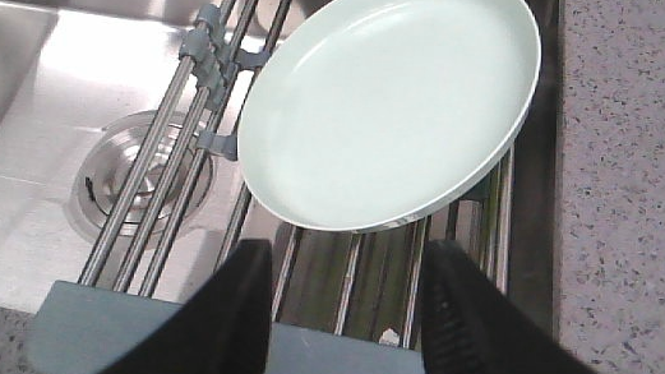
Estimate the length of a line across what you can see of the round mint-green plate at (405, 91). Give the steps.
Actual size ~ 17.4 cm
Endpoints: (255, 197), (527, 6)
Size in pixels = sqrt((527 - 255)**2 + (197 - 6)**2) = 332 px
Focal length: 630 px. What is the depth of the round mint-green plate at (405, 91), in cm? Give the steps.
Depth = focal length * actual size / size in pixels = 630 * 17.4 / 332 = 33.0 cm
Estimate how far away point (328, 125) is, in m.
0.371
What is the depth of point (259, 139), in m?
0.377
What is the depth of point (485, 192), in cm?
30.2
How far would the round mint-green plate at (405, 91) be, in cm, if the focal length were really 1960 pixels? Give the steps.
Depth = focal length * actual size / size in pixels = 1960 * 17.4 / 332 = 102.7 cm
